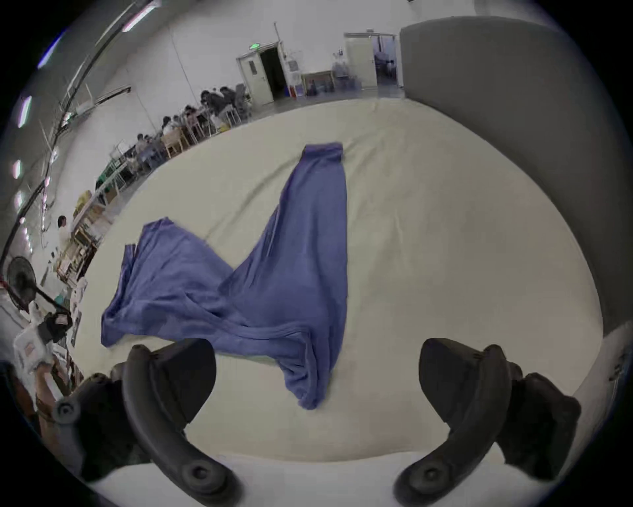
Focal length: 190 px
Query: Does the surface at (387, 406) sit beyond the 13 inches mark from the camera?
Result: no
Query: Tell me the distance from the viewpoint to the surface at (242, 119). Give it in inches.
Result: ~158.0 inches
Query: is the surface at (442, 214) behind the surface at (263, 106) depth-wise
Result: no
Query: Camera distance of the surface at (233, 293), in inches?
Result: ~9.5 inches
